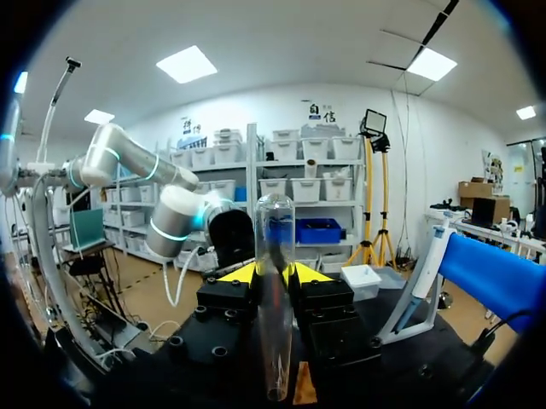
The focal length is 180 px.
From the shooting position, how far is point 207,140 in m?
2.477

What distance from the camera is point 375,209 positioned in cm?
211.7

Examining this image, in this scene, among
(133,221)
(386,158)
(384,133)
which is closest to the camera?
(384,133)

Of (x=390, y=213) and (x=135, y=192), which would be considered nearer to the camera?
(x=390, y=213)

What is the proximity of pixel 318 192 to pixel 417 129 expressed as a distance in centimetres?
203.8

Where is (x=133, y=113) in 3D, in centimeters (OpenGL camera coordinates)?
(-279.2, 167.5, -237.3)

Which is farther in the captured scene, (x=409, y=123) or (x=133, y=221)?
(x=133, y=221)

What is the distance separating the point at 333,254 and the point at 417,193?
154.5 cm

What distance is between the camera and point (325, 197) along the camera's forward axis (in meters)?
1.784

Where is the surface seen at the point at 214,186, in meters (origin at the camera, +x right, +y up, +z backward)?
(-0.676, 0.145, -1.883)

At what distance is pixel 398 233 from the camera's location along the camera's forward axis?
6.857 ft

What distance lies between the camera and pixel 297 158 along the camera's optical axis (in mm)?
1913

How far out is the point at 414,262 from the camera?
1.885 meters

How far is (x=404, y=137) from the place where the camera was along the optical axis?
2.007m

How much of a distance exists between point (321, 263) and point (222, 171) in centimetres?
171.9

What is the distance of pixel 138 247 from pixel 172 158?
174.6 centimetres

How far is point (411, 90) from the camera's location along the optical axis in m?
1.824

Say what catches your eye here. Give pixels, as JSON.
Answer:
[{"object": "tube", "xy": [275, 290]}]
